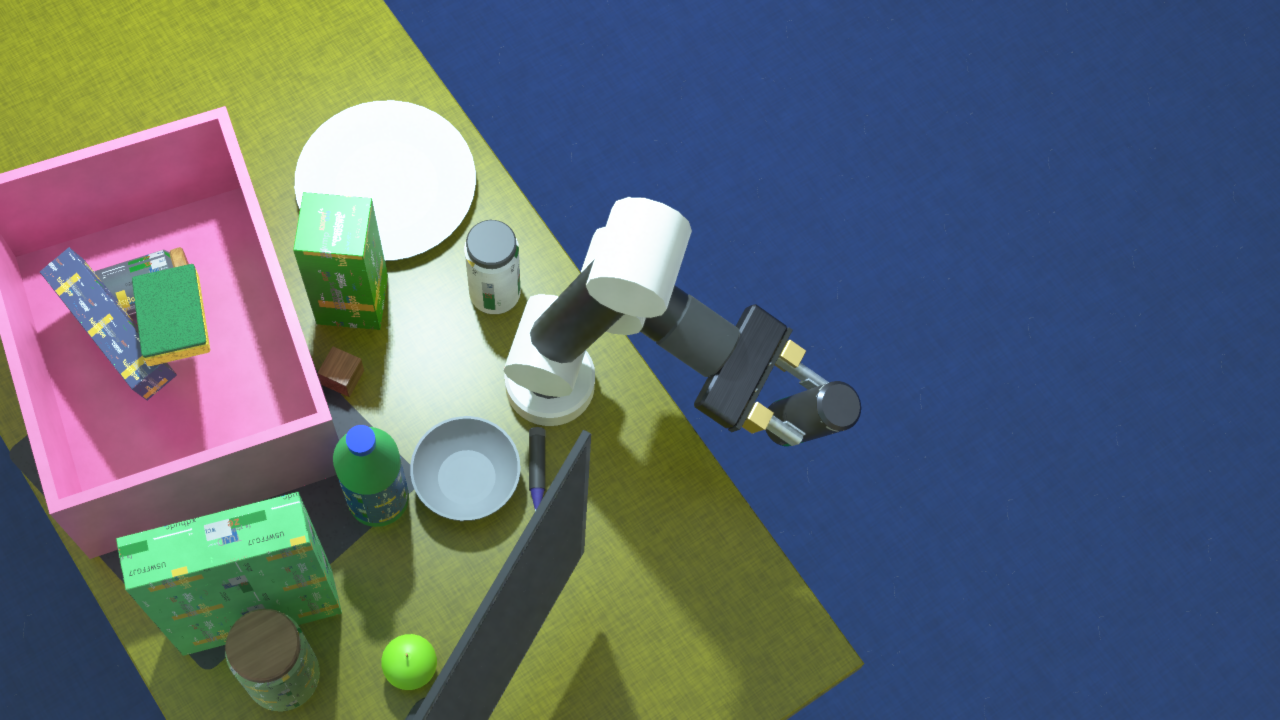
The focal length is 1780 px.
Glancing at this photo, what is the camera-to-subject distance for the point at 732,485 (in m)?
2.045

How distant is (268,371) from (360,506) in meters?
0.231

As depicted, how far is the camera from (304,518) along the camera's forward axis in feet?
5.635

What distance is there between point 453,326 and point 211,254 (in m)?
0.303

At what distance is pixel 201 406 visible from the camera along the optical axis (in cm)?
204.8

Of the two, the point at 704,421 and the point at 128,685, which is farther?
the point at 704,421

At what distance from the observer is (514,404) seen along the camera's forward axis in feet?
6.714

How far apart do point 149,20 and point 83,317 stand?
18.55 inches

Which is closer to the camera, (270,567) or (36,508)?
(270,567)

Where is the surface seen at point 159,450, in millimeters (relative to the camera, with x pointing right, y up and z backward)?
(-547, -103, -2026)

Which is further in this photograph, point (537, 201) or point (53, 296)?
point (537, 201)

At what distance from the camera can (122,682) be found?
2539mm

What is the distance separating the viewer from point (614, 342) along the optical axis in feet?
6.907

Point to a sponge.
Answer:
[170,315]

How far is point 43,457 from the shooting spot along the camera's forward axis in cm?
184.3

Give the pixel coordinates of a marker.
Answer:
[537,464]

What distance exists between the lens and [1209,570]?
2.674 meters

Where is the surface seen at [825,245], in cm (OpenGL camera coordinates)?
(29.7, 18.3, -284.9)

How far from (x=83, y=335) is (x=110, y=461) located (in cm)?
16.1
